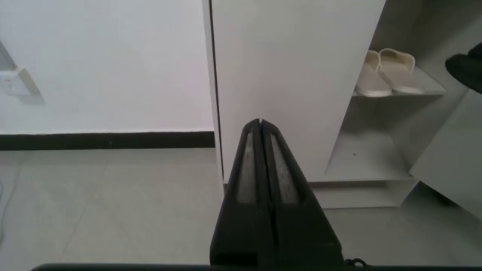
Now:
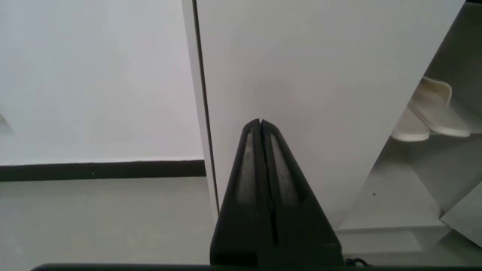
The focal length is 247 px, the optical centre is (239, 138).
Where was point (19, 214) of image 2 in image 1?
[48, 176]
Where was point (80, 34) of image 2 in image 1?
[110, 15]
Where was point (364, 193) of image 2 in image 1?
[346, 153]
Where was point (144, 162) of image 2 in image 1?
[157, 132]
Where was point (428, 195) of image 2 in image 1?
[400, 155]
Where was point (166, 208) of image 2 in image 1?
[176, 172]
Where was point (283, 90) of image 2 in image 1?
[274, 44]
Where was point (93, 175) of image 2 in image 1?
[110, 145]
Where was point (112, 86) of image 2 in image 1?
[133, 61]
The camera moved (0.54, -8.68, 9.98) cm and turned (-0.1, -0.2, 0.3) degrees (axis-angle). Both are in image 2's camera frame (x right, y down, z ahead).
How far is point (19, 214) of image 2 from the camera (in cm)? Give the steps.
Same point in image 1: (48, 176)
Lens distortion: small
With the camera's turn undone = (48, 176) rotated by (0.1, 0.2, -0.3) degrees = (50, 176)
Disparity in y = 176 - 214 = -38 px
Pixels from centre = 176 - 138 = 38 px
Depth = (focal length × move down - pixels from centre × move ahead) / disparity = (247 × (-8.68) - 38 × 9.98) / (-38) = (-2143.96 - 379.24) / (-38) = -2523.2 / (-38) = 66.4 cm
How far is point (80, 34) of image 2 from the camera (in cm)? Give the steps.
Same point in image 1: (110, 15)
Lens distortion: small
With the camera's turn undone = (110, 15) rotated by (0.1, 0.2, -0.3) degrees = (110, 15)
Disparity in x = 110 - 80 = 30 px
Pixels from centre = 110 - 239 = -129 px
Depth = (focal length × move right - pixels from centre × move ahead) / disparity = (247 × 0.54 - (-129) × 9.98) / 30 = (133.38 - (-1287.42)) / 30 = 1420.8 / 30 = 47.4 cm
